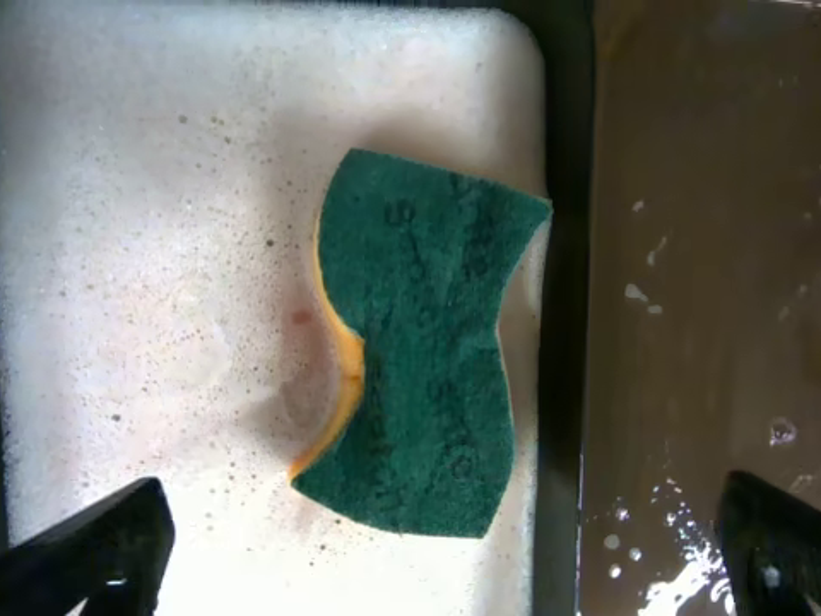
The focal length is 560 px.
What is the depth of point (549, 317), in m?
0.206
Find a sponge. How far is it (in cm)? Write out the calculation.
Pixel: (411, 343)
Edges: (386, 529), (441, 169)
Apparent size = sqrt((441 - 386)**2 + (529 - 169)**2) = 364 px
Real size ~ 11.4 cm
Distance = focal length * real size / apparent size = 560 * 11.4 / 364 = 17.5 cm
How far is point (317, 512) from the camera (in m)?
0.198
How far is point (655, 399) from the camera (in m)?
0.223
